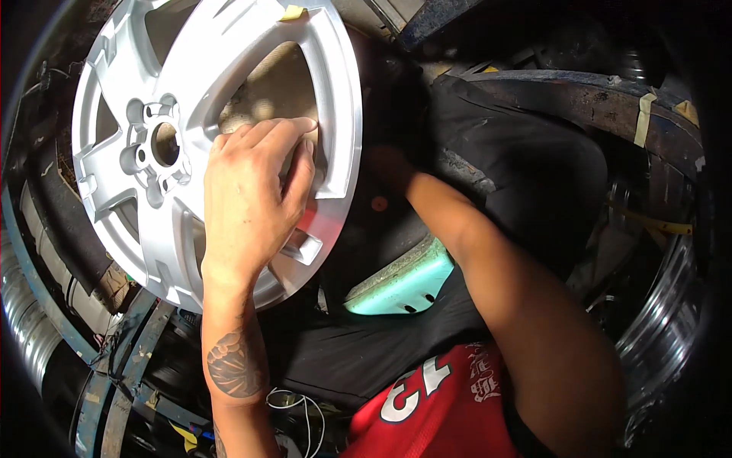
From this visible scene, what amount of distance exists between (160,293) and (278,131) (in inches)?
13.32

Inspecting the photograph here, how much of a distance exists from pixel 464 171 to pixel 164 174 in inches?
30.80

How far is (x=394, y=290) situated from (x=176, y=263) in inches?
14.08

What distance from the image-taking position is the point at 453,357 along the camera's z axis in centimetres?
24.6

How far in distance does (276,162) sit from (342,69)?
0.285ft

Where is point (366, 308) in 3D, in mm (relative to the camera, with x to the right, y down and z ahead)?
(20, 159, 433)

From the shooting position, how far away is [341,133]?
179mm

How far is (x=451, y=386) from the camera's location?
0.198 metres

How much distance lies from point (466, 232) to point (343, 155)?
0.180 metres

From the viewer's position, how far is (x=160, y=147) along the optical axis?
0.227 meters

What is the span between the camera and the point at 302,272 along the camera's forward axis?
0.237 m

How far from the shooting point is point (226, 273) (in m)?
0.163

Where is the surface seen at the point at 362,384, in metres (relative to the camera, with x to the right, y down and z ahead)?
(0.013, 0.276, 0.338)

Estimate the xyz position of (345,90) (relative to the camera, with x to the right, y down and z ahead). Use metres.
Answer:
(-0.007, -0.102, 0.157)

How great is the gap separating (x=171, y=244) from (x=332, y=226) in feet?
0.716

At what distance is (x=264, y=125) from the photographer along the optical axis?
0.553 feet

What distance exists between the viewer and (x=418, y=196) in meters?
0.378

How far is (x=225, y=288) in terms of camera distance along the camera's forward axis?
16.5 centimetres
